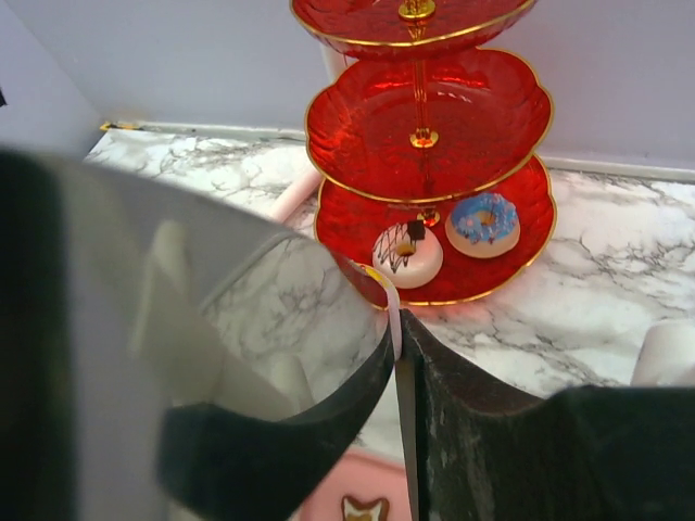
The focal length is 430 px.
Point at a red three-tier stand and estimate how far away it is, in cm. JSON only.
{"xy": [438, 119], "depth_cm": 36.4}
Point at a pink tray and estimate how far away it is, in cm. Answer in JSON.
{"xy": [363, 477], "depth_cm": 33.7}
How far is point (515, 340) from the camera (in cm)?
37.5
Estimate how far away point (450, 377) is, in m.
0.09
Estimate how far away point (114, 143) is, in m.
0.66
